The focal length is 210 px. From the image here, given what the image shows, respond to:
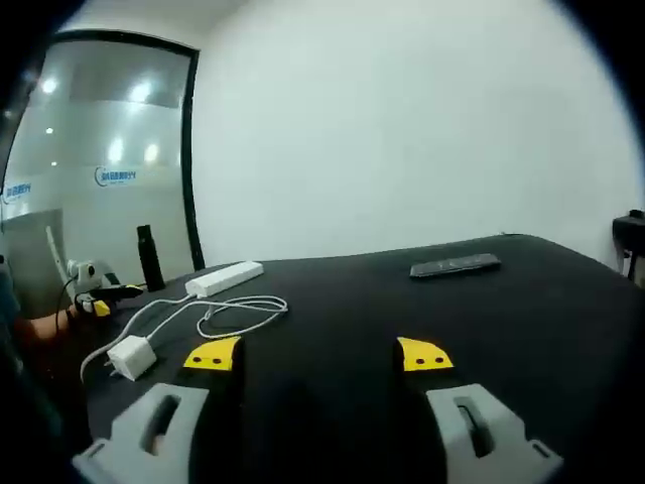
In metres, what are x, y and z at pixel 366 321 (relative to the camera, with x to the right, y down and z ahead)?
(0.051, 0.092, 0.227)

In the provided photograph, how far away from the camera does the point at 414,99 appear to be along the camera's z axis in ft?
1.61

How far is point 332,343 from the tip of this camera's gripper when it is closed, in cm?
8.0

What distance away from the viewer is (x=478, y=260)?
0.32 metres

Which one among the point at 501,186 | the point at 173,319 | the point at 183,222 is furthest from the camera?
the point at 183,222

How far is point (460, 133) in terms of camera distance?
45.3cm

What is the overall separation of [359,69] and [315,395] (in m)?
0.81

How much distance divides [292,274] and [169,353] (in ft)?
1.18

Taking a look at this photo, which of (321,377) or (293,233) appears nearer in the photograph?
(321,377)

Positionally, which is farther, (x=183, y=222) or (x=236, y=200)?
(x=183, y=222)

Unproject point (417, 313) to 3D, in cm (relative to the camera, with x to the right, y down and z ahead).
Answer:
(11.0, 8.3, 21.6)

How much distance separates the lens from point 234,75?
0.78m

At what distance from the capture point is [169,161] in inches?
36.20

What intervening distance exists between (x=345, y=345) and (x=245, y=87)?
3.492 feet

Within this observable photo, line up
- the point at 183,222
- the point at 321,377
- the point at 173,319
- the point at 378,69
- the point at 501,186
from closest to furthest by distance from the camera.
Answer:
the point at 321,377
the point at 173,319
the point at 501,186
the point at 378,69
the point at 183,222

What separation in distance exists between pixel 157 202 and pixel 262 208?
63.7cm

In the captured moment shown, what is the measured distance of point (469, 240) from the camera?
495 millimetres

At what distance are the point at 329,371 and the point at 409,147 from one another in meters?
0.59

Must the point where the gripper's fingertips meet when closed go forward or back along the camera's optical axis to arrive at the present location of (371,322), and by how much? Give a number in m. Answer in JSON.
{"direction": "forward", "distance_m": 0.094}

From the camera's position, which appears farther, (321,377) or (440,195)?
(440,195)

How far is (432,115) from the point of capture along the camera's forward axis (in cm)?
47.8

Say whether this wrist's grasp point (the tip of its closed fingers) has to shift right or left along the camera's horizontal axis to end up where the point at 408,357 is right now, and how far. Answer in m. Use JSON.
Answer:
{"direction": "right", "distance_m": 0.029}

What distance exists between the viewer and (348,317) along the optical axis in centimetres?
24.6

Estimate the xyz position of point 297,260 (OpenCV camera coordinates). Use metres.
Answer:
(-0.079, 0.068, 0.718)

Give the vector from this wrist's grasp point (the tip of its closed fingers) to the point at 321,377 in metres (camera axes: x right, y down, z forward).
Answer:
(-0.011, 0.053, 0.016)

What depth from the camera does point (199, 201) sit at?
1.01 metres

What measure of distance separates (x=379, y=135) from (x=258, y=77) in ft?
2.09
